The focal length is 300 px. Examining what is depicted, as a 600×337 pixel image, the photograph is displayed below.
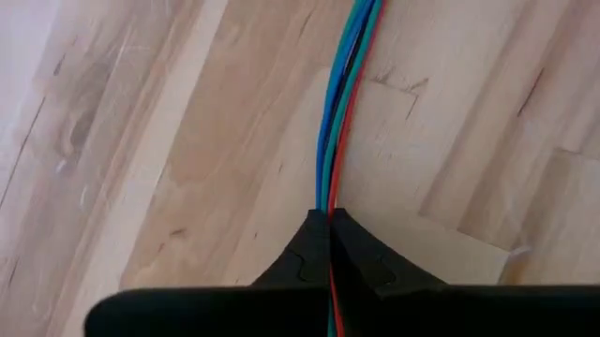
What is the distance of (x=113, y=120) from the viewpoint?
134 mm

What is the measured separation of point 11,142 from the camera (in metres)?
0.15

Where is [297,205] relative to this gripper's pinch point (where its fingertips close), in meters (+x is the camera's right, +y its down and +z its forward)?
(-0.012, -0.007, 0.003)

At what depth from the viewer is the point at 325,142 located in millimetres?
110

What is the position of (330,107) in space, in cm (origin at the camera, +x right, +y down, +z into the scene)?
(1.0, -2.3, 11.0)

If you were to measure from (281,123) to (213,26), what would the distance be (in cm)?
5.2

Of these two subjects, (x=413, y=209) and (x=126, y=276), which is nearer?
(x=413, y=209)

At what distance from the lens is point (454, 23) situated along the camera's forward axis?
104 mm

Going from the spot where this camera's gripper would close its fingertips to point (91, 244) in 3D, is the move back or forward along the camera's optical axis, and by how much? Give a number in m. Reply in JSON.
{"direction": "forward", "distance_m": 0.023}

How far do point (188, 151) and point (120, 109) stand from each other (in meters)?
0.04

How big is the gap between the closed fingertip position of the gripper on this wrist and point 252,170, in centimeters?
3.6

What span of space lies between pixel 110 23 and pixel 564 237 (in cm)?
19.7

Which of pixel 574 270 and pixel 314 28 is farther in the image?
pixel 314 28

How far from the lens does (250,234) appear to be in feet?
0.38

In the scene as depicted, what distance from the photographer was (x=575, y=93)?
94 mm

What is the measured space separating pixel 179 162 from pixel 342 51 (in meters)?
0.08

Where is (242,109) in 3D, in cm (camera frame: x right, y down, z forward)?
(-2.4, -2.5, 12.0)

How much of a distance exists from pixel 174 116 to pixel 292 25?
61mm

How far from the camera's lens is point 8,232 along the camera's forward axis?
0.14 metres

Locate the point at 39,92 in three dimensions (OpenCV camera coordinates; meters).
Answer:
(-0.127, -0.039, 0.145)

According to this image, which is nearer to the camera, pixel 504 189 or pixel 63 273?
pixel 504 189

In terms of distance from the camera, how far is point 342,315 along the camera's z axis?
8.4 cm

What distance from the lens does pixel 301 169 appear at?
0.370 feet

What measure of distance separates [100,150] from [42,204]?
0.04 meters

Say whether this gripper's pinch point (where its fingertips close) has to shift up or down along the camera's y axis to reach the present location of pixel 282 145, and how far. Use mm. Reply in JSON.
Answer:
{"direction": "up", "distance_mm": 29}
